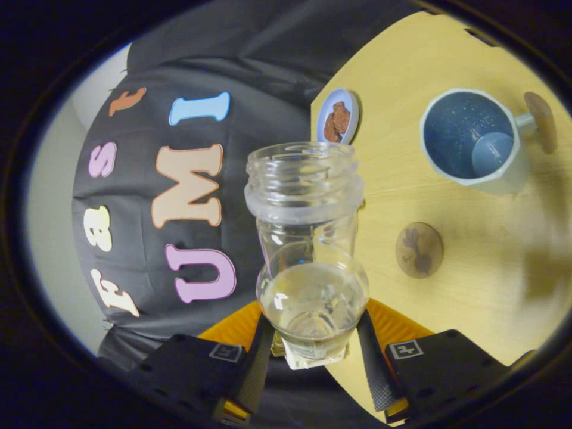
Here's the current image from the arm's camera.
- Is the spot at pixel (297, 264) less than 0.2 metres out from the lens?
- Yes
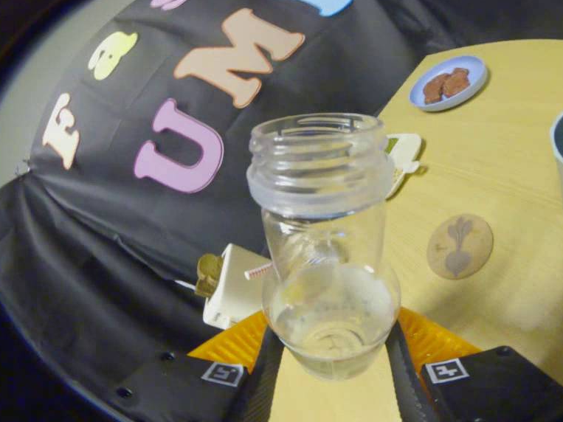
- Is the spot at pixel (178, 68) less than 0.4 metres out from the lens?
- No
